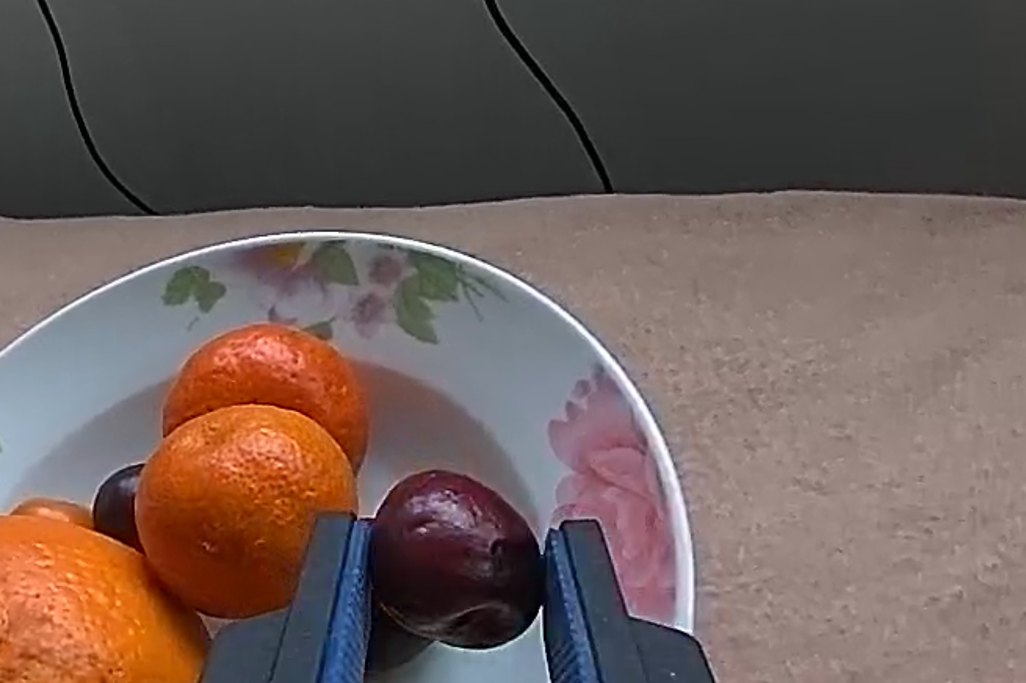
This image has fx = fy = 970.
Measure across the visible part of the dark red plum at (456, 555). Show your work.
True size ≈ 2.2 cm
Endpoints: (451, 644), (462, 475)
Size in the image = √((462 - 451)² + (644 - 475)²) = 169 px
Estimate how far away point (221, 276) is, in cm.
22.1
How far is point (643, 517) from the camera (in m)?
0.152
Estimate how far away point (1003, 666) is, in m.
0.144
